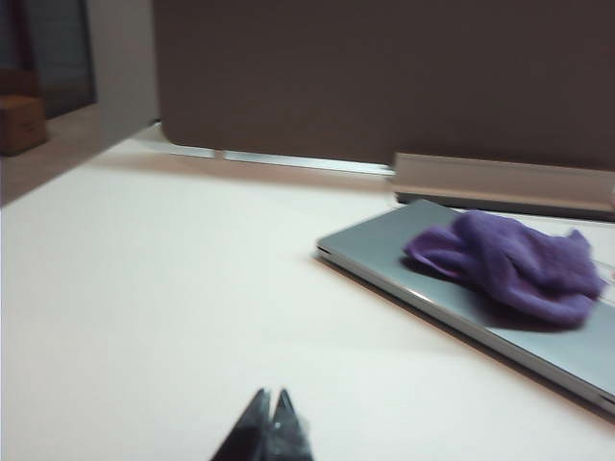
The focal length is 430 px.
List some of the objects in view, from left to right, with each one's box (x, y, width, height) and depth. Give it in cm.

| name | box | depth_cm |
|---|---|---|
| cardboard box | [0, 94, 46, 61] | 305.6 |
| silver laptop | [317, 200, 298, 215] | 34.4 |
| purple cloth | [404, 210, 201, 117] | 39.9 |

